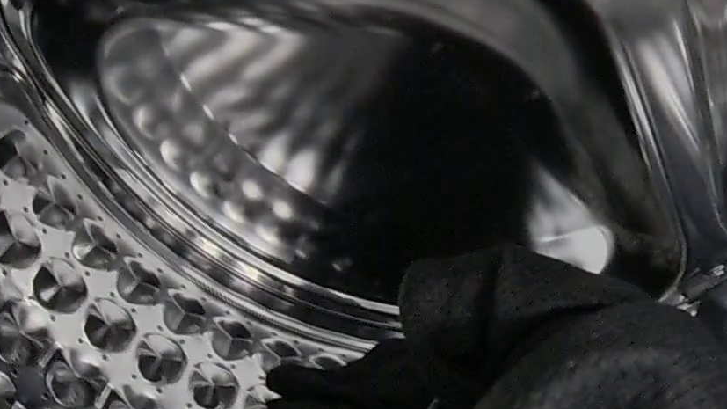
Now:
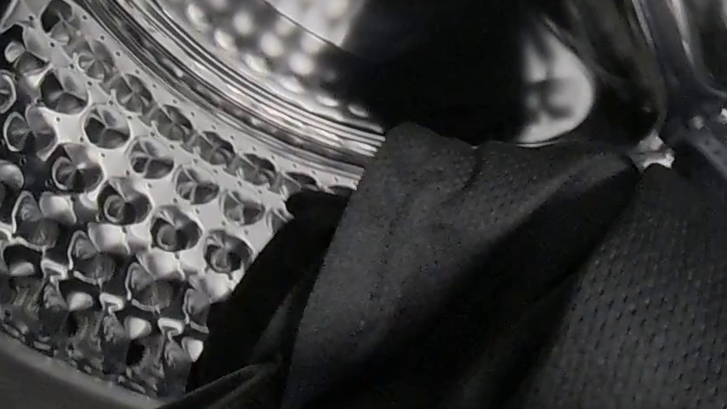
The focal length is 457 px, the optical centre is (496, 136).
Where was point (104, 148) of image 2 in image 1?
[55, 309]
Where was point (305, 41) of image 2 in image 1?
[289, 193]
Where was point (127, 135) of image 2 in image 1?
[82, 295]
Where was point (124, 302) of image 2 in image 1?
out of view
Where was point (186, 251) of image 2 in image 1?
out of view
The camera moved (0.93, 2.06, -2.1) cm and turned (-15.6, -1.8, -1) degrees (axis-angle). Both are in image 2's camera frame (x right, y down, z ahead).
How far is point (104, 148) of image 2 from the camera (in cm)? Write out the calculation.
In image 1: (55, 309)
Lens distortion: too large to triangulate
Depth by eye ≈ 16.1 cm
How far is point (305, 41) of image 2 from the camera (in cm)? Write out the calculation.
In image 1: (289, 193)
Lens distortion: too large to triangulate
Depth by eye ≈ 24.3 cm
